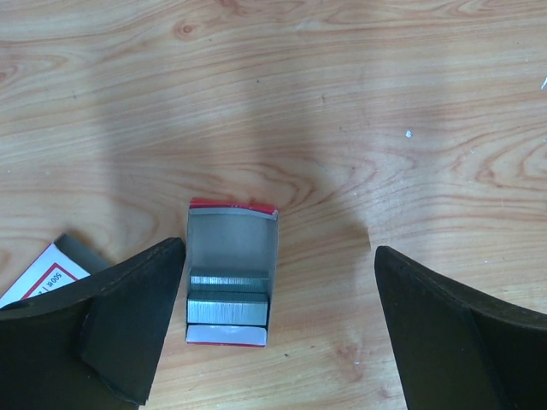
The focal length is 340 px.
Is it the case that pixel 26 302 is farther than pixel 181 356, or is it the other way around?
pixel 181 356

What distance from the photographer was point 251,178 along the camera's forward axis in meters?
0.15

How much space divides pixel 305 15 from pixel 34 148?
0.12m

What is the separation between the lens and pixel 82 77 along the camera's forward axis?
132 mm

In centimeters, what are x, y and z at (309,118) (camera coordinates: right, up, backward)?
(1.3, 3.8, -14.2)

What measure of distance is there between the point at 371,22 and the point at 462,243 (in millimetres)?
110

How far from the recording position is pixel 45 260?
0.448 ft

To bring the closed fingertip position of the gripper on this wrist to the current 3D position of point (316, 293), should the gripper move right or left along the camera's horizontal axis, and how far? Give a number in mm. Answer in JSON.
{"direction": "right", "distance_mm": 19}

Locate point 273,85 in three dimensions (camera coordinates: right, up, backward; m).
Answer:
(-0.002, 0.051, -0.138)

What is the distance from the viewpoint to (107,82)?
133 mm

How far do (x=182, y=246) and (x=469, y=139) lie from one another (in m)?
0.14

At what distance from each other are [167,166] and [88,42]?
0.182 feet

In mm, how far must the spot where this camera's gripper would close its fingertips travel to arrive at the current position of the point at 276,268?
14

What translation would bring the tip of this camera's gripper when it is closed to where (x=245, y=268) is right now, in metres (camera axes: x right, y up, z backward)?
(-0.014, -0.009, -0.004)

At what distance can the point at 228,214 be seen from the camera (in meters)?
0.15

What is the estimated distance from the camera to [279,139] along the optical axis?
144mm

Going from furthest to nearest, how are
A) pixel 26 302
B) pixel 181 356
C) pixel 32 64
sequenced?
pixel 181 356, pixel 32 64, pixel 26 302

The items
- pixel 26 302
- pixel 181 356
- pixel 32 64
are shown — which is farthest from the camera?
pixel 181 356

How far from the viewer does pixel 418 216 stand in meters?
0.16

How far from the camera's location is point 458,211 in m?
0.16

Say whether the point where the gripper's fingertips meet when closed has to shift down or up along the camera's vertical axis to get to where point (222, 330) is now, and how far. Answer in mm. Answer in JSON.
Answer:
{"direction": "down", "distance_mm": 39}

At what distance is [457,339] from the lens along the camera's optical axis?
0.257 ft

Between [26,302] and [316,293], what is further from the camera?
[316,293]

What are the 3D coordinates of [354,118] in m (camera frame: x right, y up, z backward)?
(0.032, 0.039, -0.144)

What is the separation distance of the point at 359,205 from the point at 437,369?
0.260 feet

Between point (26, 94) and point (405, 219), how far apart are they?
6.71 inches
